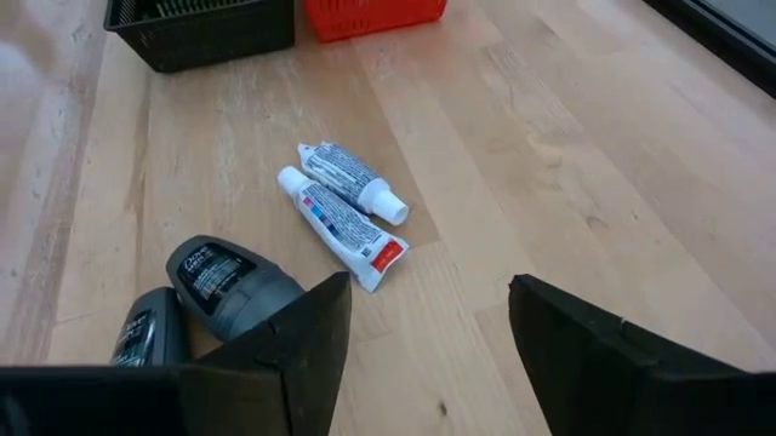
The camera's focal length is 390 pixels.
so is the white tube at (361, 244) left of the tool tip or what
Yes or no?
Yes.
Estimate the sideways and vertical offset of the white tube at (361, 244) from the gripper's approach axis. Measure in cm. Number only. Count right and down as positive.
[-2.8, 3.8]
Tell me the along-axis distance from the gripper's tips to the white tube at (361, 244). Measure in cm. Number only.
11.6
